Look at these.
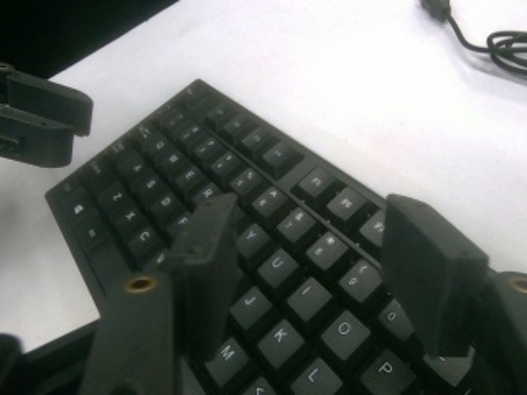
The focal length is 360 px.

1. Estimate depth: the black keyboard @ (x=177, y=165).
Approximately 0.203m
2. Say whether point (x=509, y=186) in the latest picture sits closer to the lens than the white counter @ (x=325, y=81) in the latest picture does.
Yep
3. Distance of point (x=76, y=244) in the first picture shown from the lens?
Approximately 0.199m
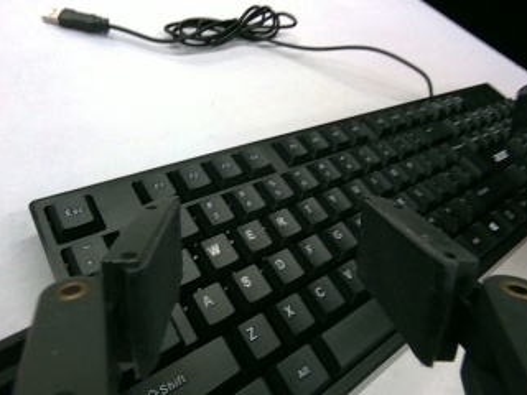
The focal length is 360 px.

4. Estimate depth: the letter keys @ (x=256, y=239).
Approximately 0.164m
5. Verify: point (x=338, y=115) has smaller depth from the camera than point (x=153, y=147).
Nope
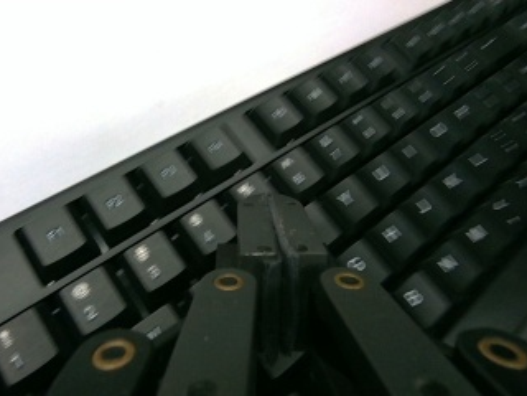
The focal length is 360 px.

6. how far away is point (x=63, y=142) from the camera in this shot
Approximately 0.134m
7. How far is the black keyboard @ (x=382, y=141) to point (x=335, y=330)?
Approximately 0.098m
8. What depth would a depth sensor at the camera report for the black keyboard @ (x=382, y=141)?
Approximately 0.143m
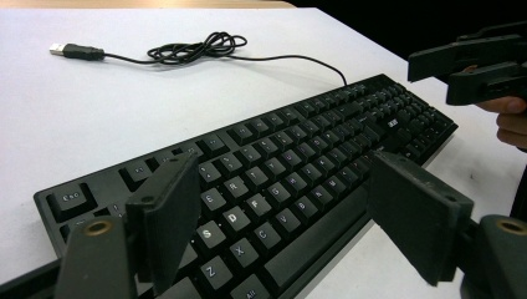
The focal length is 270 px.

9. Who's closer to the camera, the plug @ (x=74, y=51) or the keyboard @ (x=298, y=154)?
The keyboard
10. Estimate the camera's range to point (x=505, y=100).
Approximately 0.221m
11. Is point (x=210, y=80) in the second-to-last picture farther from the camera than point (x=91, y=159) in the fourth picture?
Nope
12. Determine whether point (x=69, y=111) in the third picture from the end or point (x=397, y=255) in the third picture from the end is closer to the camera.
Point (x=397, y=255) in the third picture from the end
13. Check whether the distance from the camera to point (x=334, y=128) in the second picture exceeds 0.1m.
Yep
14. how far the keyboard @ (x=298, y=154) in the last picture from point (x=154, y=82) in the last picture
Approximately 0.168m
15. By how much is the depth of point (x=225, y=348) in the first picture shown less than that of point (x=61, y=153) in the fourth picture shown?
0.053m
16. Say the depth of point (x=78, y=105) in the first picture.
Approximately 0.200m
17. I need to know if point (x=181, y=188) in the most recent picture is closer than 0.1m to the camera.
Yep
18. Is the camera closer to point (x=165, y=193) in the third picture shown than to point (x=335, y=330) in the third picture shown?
Nope
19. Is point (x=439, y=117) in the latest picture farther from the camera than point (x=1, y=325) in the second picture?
Yep
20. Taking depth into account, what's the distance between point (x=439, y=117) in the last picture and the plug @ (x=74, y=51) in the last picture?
Approximately 0.432m
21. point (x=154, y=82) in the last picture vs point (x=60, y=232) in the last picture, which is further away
Point (x=154, y=82) in the last picture
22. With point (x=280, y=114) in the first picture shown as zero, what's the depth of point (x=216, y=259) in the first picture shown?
Approximately -0.164m
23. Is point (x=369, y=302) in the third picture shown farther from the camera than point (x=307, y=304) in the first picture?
Nope
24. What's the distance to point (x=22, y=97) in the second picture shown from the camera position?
Approximately 0.201m
